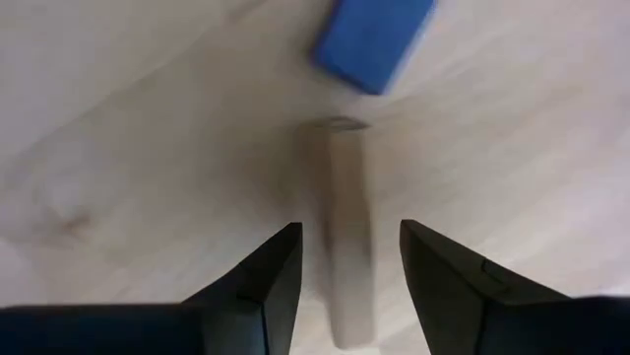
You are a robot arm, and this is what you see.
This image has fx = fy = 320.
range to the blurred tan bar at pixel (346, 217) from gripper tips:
1.5cm
